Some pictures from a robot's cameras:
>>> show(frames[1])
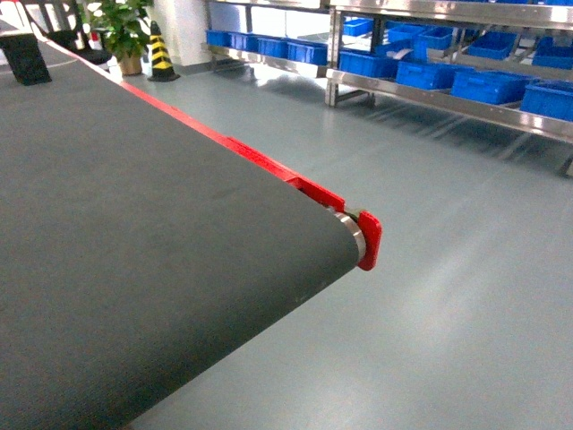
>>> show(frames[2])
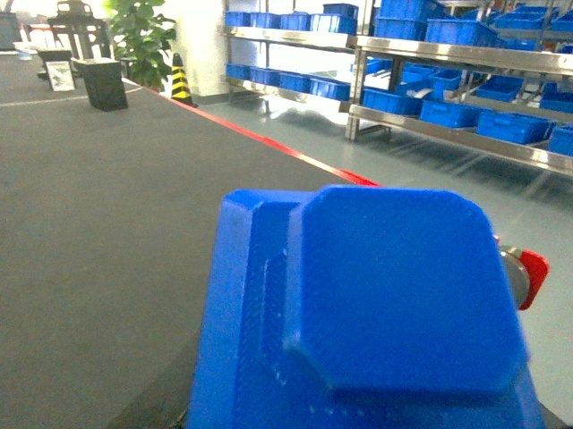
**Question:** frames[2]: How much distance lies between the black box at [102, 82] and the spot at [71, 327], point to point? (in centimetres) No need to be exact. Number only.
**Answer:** 94

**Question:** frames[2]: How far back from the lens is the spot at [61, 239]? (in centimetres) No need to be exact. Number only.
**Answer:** 49

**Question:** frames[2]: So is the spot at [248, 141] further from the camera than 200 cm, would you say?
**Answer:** No.

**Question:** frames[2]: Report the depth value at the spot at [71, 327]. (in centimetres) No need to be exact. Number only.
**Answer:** 36

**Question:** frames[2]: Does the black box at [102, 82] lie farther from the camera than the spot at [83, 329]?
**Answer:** Yes.

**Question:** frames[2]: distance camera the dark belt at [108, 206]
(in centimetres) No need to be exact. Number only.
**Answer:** 58

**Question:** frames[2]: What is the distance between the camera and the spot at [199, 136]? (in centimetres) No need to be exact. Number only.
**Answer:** 92

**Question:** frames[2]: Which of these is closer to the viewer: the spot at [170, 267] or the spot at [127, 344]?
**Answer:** spot at [127, 344]

